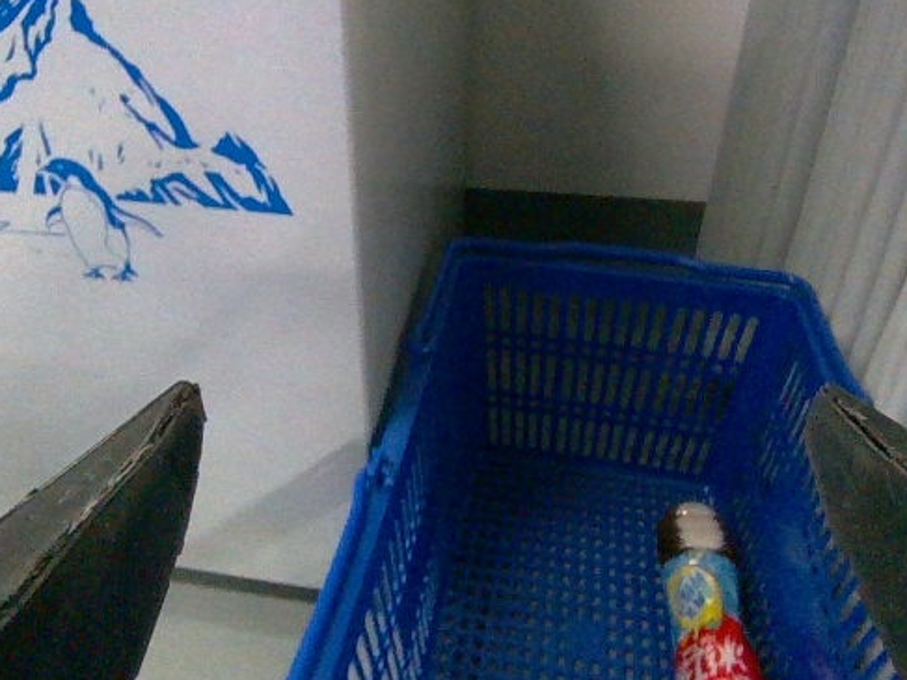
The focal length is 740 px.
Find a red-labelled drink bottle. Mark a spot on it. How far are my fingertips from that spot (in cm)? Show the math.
Where the fingertips would meet: pixel (496, 412), depth ≈ 10.0 cm
Red-labelled drink bottle: pixel (703, 613), depth ≈ 56.7 cm
Forward = object depth - fingertip depth = 56.7 - 10.0 = 46.7 cm
Right of the fingertips ≈ 19.6 cm
Down from the fingertips ≈ 26.1 cm
Distance = √(forward² + right² + down²) = √(46.7² + 19.6² + 26.1²) = 57.0 cm
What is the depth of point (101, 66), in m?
0.358
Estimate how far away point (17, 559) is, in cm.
6.7
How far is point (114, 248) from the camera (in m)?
0.415
